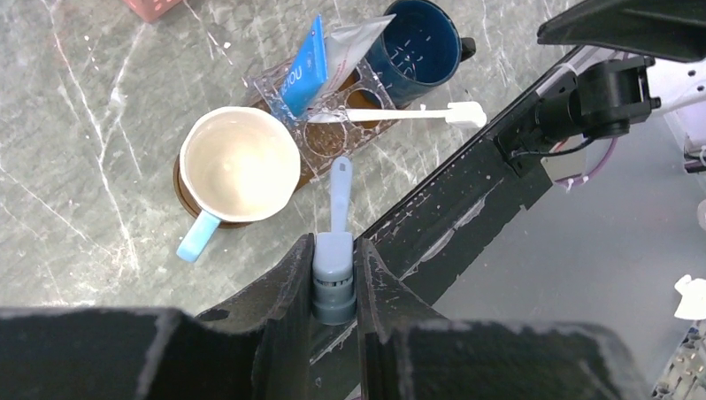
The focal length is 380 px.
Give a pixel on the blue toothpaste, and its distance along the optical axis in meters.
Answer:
(303, 69), 0.282 meters

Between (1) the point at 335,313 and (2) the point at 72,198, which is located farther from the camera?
(2) the point at 72,198

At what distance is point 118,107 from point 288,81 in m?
0.18

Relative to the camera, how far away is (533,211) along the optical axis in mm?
541

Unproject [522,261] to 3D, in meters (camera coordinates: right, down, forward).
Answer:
(0.235, 0.085, 0.528)

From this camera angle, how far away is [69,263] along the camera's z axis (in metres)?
0.34

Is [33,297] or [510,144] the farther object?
[510,144]

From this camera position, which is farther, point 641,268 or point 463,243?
point 641,268

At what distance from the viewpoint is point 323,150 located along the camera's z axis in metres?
0.33

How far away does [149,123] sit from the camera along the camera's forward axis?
37.5 cm

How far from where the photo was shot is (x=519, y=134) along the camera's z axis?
0.53 metres

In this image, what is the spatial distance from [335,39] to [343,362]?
0.33m

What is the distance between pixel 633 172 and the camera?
2.067 feet

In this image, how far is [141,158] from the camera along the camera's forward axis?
1.215 feet

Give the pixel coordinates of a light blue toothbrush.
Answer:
[339,188]

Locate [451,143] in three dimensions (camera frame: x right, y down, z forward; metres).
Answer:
(0.130, -0.074, 0.504)

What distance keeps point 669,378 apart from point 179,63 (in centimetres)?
85.6

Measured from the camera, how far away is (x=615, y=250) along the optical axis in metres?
0.60

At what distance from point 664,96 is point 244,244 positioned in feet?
1.57

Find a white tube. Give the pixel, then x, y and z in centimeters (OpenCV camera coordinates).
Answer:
(350, 45), at (-0.2, -11.4, 28.1)
